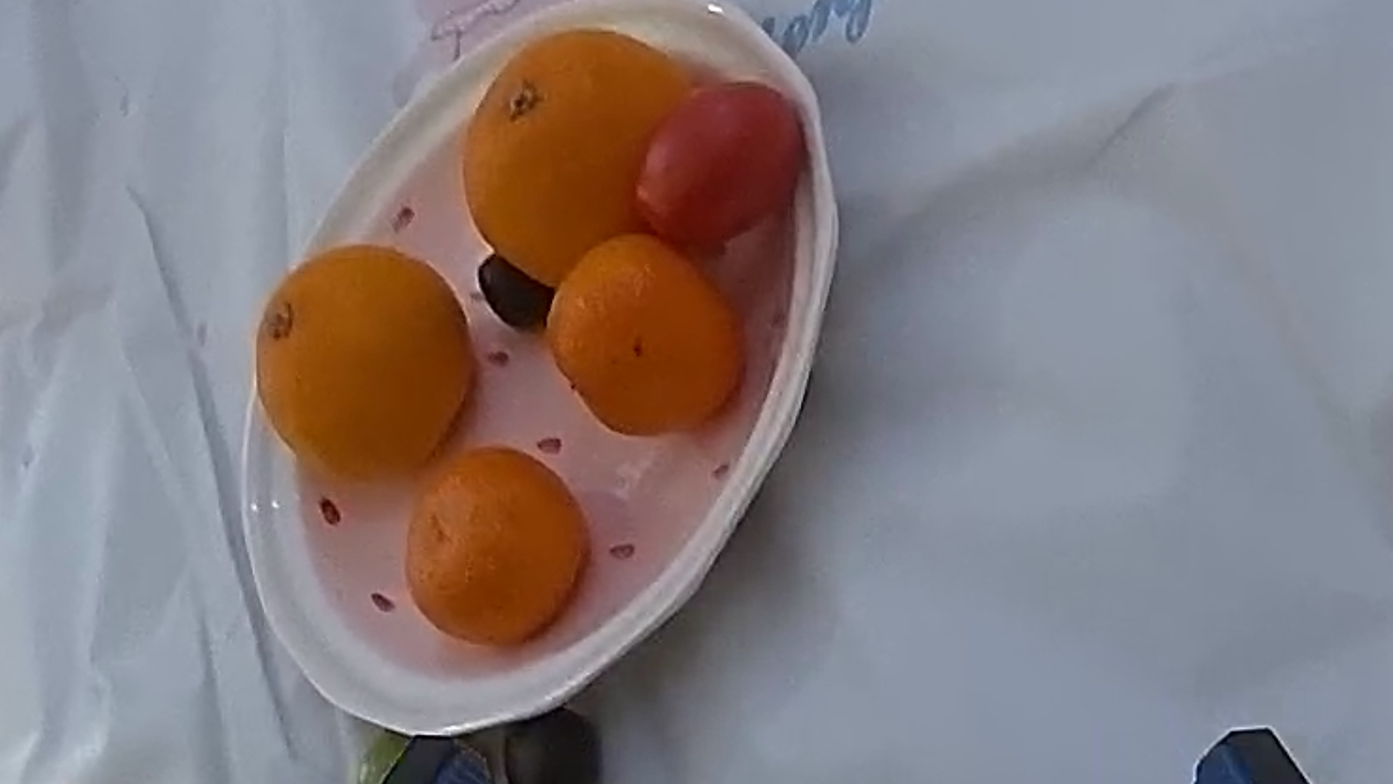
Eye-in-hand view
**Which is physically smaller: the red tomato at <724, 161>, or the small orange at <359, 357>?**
red tomato

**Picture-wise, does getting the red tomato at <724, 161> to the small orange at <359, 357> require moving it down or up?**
down

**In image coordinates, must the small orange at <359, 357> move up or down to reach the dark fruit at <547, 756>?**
down

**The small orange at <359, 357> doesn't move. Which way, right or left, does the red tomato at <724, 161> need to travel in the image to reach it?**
left

